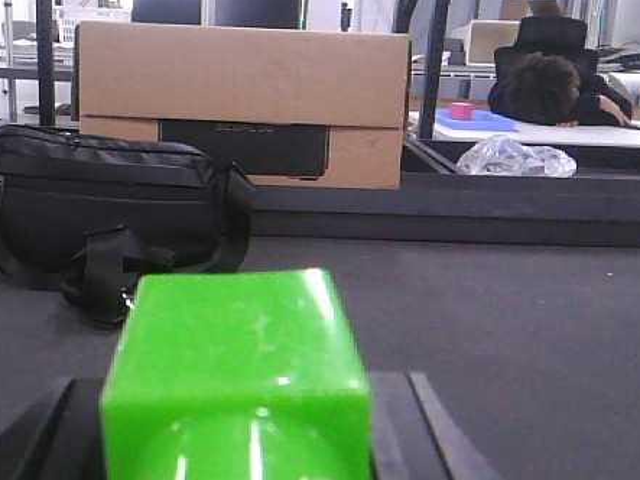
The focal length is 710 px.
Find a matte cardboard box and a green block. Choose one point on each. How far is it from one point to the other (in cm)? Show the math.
Matte cardboard box: pixel (299, 106), depth ~ 96.5 cm
Green block: pixel (236, 405), depth ~ 8.1 cm
Gap across the image ~ 19.9 cm
Depth gap = 96.5 - 8.1 = 88.4 cm
Straight-line distance = sqrt(gap across the image**2 + depth gap**2) = sqrt(19.9**2 + 88.4**2) = 90.6 cm
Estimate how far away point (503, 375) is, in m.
0.639
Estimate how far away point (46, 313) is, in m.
0.738
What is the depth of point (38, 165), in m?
0.815
